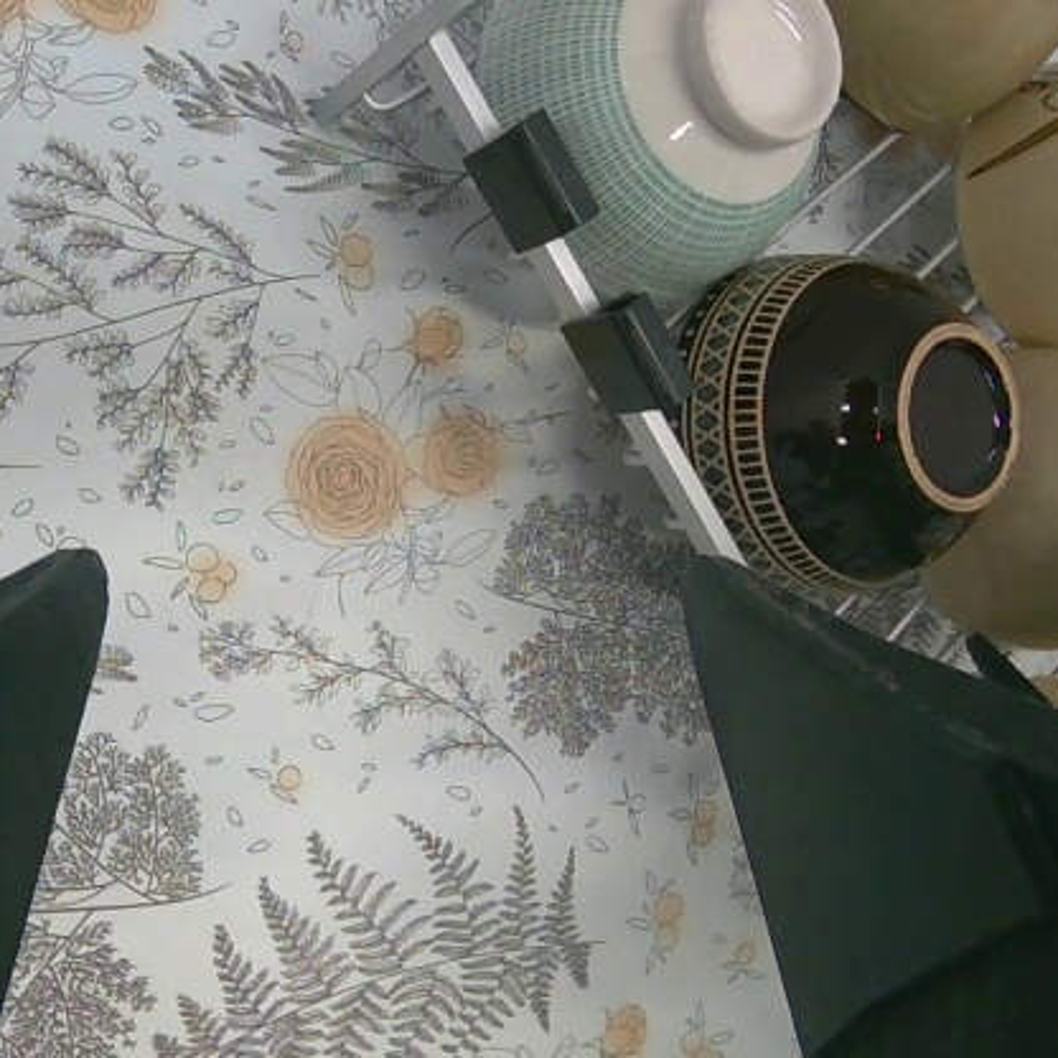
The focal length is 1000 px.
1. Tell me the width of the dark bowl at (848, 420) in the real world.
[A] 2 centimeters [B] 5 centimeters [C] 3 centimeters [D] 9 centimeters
D
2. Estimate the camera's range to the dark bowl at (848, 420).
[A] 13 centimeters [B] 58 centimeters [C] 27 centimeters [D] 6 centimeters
C
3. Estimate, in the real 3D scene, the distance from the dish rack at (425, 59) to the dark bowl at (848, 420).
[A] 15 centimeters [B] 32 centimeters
A
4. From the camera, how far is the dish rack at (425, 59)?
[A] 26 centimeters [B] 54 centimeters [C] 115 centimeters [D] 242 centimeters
A
